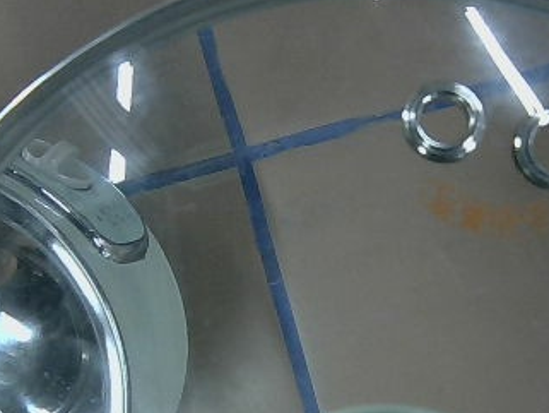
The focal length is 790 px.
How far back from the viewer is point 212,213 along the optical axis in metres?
0.514

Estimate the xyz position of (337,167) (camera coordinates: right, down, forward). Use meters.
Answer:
(0.040, -0.025, 0.501)

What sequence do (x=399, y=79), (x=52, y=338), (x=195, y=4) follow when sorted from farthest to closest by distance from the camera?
(x=399, y=79)
(x=52, y=338)
(x=195, y=4)

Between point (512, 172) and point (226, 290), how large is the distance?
197mm

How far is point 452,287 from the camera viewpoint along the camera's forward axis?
49.8cm

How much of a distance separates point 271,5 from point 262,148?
0.309 meters

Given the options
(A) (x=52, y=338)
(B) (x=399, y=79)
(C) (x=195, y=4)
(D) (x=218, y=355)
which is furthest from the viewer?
(D) (x=218, y=355)

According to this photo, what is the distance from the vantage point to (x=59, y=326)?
1.313ft

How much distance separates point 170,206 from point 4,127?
320 mm

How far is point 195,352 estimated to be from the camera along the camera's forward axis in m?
0.524

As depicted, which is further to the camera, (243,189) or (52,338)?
(243,189)

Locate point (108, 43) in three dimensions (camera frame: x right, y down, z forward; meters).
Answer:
(-0.039, -0.038, 0.195)

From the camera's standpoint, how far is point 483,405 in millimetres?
503

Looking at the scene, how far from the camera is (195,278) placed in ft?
1.705

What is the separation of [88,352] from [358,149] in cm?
20.6

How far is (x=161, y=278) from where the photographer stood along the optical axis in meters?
0.467

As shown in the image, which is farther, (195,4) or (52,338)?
(52,338)

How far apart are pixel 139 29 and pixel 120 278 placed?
24.1cm

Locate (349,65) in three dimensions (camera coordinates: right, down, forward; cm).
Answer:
(4.7, -8.6, 49.4)

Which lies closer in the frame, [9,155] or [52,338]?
[9,155]

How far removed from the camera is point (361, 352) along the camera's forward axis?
1.673 ft

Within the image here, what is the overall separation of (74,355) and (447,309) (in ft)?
0.766

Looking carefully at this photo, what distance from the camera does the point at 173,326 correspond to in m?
0.473
